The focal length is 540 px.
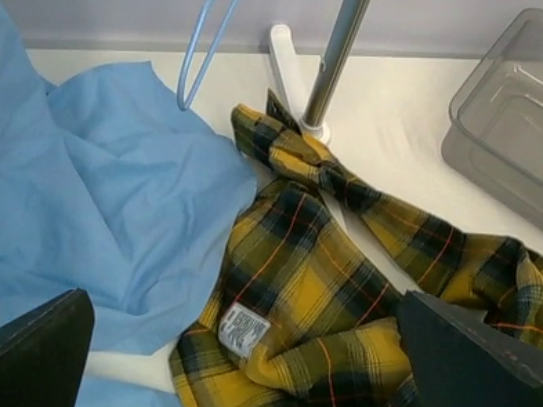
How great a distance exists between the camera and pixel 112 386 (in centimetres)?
48.5

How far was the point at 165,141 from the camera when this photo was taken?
61.5 centimetres

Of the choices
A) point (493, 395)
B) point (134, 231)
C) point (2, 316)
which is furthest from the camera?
point (134, 231)

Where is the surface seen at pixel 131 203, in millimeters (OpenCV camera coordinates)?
(-150, 0, 574)

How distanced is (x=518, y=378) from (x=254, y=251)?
0.477 m

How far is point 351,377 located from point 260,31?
499 mm

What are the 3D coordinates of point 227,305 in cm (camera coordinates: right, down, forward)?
(-4.5, 10.3, 53.5)

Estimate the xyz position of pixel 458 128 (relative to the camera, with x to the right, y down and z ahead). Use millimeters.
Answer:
(220, -88, 648)

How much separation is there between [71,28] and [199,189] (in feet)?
1.001

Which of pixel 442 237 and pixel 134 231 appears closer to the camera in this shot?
pixel 134 231

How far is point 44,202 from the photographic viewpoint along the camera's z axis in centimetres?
52.2

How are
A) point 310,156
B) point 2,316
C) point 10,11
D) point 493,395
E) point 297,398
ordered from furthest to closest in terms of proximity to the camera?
point 10,11 → point 310,156 → point 297,398 → point 2,316 → point 493,395

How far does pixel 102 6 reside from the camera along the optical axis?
2.281 feet

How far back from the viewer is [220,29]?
74.9cm

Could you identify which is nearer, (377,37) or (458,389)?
(458,389)

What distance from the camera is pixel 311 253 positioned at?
0.550 metres

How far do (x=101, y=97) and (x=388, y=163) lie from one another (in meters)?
0.369

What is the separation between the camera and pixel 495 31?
33.45 inches

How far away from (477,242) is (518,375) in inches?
21.27

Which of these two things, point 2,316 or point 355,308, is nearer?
point 2,316

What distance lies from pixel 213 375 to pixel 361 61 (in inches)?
20.27

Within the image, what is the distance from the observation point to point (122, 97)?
63.9cm

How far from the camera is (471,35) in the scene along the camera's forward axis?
33.36 inches
